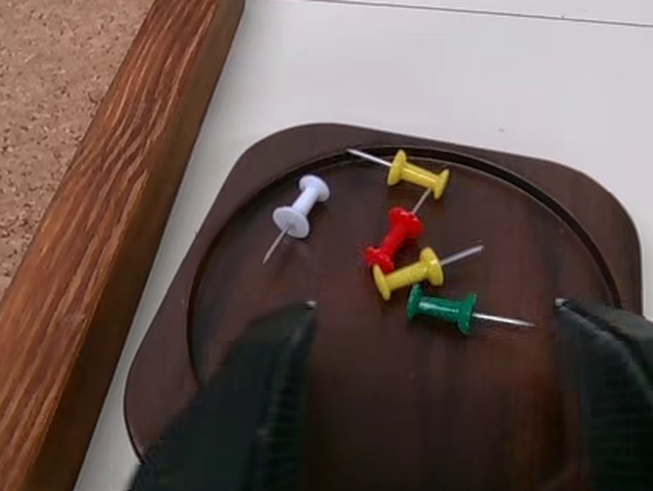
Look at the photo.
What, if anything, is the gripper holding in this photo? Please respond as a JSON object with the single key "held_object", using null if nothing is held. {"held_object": null}
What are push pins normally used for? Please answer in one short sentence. Push pins are normally used to fasten paper or other light items to a board or wall.
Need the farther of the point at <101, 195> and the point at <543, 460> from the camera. the point at <101, 195>
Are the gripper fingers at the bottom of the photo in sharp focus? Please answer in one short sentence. No, the gripper fingers appear blurred.
